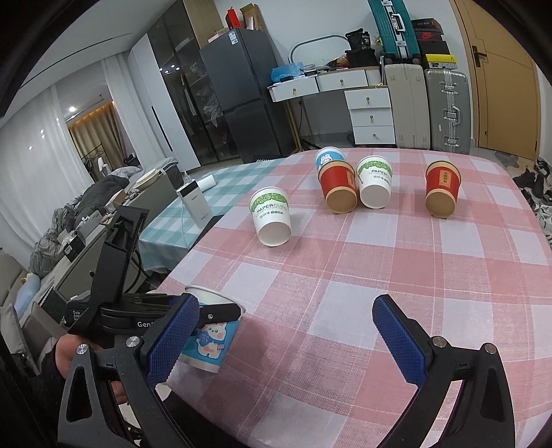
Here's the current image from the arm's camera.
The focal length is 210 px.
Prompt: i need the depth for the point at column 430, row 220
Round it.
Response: 0.29m

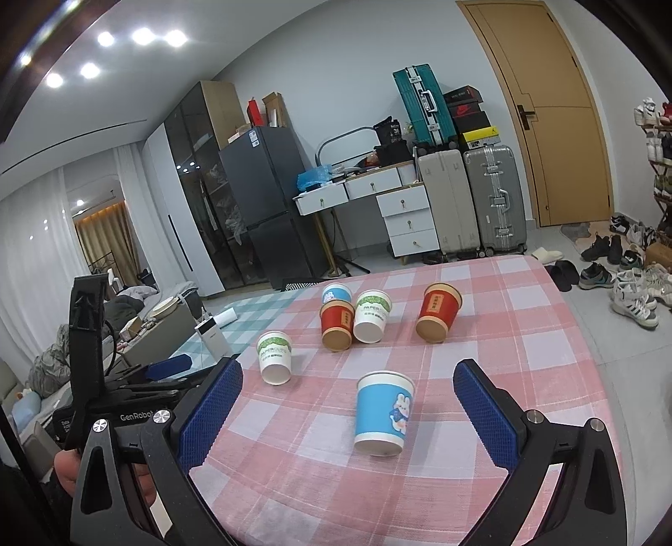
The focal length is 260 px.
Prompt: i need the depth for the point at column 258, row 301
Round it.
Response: 1.18m

